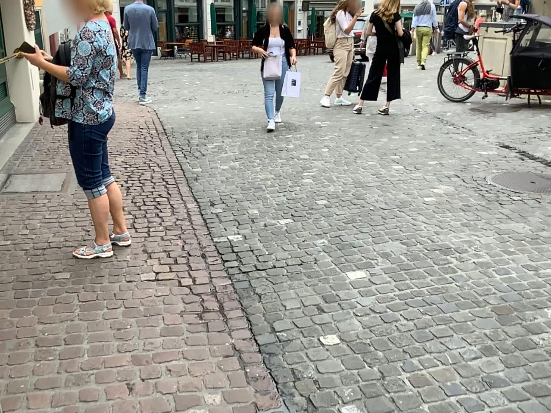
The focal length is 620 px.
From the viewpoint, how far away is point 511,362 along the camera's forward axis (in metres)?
2.64

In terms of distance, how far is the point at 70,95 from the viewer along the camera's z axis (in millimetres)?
3519

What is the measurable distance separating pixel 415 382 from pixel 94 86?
7.62ft

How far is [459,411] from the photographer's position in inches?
92.1

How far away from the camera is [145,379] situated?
100.0 inches

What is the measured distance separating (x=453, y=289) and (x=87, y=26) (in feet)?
8.02

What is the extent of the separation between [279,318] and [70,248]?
161 centimetres

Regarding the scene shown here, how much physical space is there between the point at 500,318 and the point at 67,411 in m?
1.99

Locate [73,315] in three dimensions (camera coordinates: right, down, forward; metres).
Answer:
(-1.01, 0.55, 3.05)

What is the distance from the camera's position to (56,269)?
362 centimetres

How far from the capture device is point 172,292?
3.37 meters

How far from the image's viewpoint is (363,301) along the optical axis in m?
3.23

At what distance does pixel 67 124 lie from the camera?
366 centimetres

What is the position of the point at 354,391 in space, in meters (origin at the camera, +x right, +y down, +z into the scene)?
(0.32, 0.74, 2.49)

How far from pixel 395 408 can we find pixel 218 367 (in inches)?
30.0

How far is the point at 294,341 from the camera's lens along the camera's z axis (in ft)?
9.45

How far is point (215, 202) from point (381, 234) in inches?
54.9

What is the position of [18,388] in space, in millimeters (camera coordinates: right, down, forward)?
(-1033, 732, 2422)
